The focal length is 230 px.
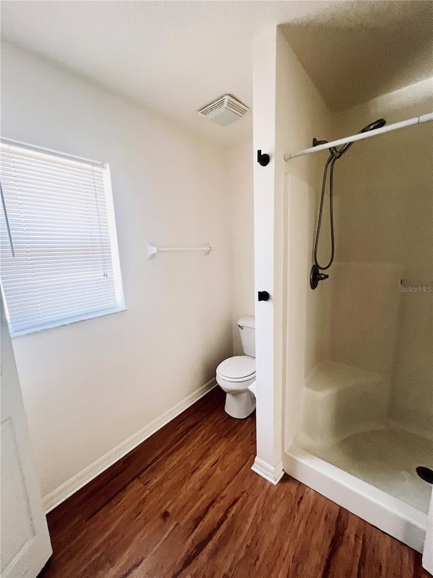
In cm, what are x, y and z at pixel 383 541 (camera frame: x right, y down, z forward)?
(79, 119, 110)

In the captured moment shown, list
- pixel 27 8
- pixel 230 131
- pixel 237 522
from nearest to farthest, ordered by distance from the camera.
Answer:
1. pixel 27 8
2. pixel 237 522
3. pixel 230 131

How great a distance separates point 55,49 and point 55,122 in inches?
12.1

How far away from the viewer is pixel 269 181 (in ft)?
3.85

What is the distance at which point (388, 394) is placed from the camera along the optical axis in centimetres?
177

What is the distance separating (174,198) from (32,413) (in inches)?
64.2

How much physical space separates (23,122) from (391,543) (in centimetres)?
265

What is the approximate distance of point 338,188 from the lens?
188cm

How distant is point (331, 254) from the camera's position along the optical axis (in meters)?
1.86

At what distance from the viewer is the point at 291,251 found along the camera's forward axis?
1.35 meters

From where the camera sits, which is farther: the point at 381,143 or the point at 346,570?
the point at 381,143

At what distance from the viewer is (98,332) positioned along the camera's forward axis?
1.45 m

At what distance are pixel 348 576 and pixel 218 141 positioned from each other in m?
2.85

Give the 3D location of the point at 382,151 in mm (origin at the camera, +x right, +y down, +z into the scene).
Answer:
(1198, -991, 1684)

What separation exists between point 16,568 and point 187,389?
4.34 ft

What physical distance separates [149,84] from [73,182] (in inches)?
29.5

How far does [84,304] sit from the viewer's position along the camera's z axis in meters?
1.43

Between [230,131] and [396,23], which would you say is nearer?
[396,23]

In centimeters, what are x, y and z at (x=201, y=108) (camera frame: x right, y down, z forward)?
(-11, -127, 164)

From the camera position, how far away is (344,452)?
1.57 m

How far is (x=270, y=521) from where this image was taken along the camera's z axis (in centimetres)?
121

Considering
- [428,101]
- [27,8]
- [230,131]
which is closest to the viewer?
[27,8]

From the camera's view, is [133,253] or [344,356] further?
[344,356]
